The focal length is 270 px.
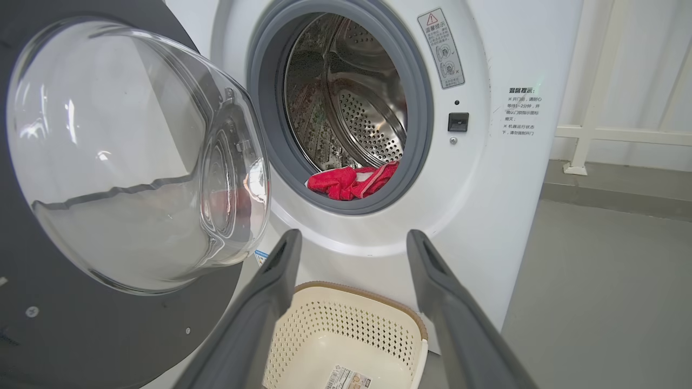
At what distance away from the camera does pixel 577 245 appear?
756mm

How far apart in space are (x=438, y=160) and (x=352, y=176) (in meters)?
0.196

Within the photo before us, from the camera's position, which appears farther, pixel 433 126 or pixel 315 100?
pixel 315 100

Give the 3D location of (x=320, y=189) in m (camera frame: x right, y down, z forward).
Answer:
(-0.046, -0.049, 0.503)

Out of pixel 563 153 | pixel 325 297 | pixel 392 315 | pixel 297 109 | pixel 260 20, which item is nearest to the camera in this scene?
pixel 260 20

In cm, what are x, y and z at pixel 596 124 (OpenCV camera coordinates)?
(90.4, -32.6, 90.7)

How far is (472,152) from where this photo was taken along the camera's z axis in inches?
12.30

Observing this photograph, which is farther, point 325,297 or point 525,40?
point 325,297

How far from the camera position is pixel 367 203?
43.7cm

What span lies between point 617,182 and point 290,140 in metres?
1.129

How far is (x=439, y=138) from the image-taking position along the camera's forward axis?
0.328m

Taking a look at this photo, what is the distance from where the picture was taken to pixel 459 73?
281 millimetres

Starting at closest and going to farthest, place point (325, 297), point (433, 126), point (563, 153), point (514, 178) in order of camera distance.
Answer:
point (514, 178)
point (433, 126)
point (325, 297)
point (563, 153)

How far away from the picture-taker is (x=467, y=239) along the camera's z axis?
0.352 meters

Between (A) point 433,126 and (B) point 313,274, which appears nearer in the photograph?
(A) point 433,126

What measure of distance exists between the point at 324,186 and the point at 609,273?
2.516 ft

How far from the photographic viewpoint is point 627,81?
0.841m

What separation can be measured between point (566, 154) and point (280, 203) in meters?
1.159

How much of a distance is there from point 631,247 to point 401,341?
0.759 metres

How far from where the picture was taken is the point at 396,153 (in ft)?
2.513

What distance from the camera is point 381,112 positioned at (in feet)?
2.368

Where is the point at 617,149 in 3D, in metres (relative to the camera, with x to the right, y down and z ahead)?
(1.052, -0.255, 0.970)

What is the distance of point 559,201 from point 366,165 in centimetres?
75.1
